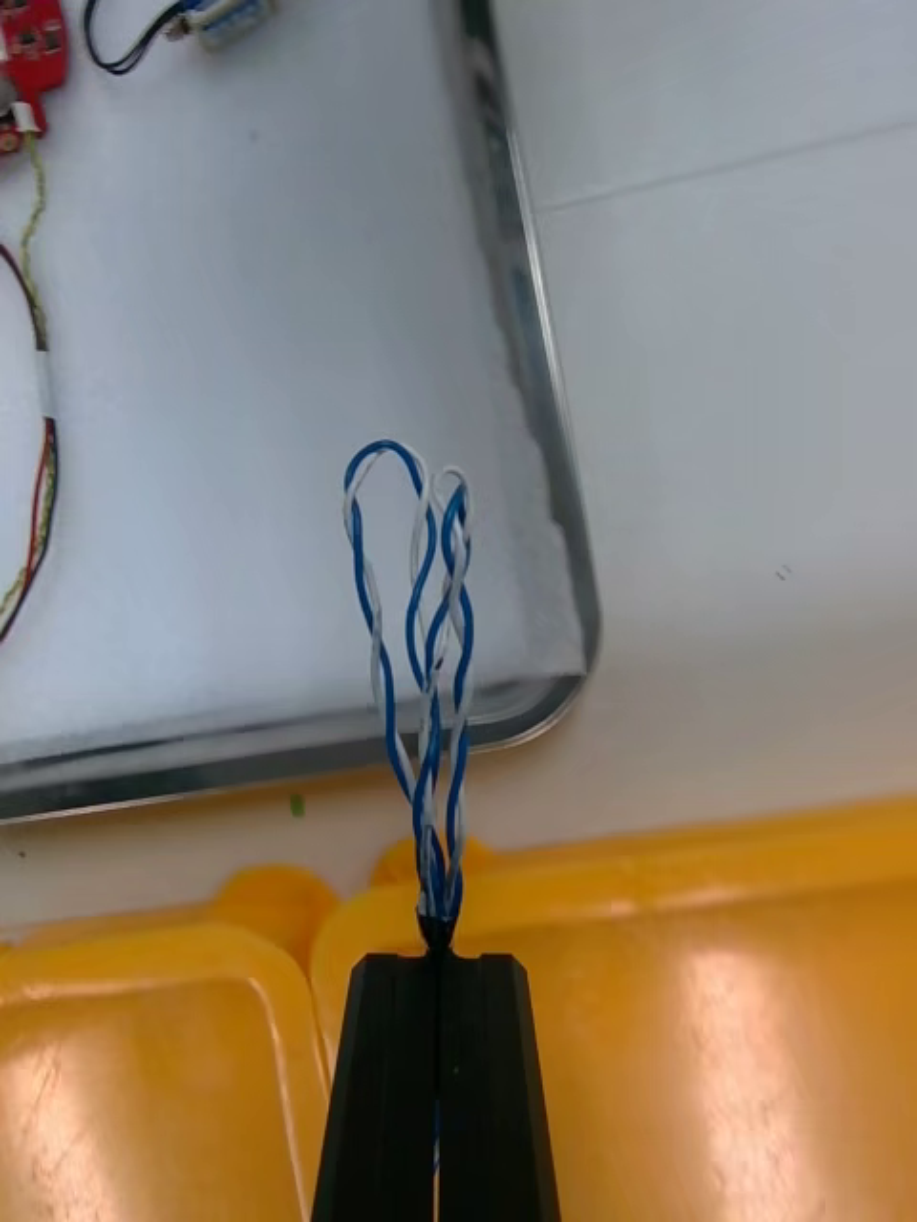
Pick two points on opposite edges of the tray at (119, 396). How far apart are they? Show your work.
Physical span: about 25.4 cm
Edges: (197, 64), (309, 773)
Span in pixels = sqrt((309 - 197)^2 + (773 - 64)^2) = 718 px
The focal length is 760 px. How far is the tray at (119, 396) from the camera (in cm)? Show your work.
Distance from the camera = focal length * physical span / span in pixels = 760 * 25.4 / 718 = 26.9 cm
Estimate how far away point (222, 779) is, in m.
0.247
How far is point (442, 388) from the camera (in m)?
0.263
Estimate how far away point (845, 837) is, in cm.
19.4
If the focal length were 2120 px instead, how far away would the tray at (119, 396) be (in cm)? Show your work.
Distance from the camera = focal length * physical span / span in pixels = 2120 * 25.4 / 718 = 75.0 cm
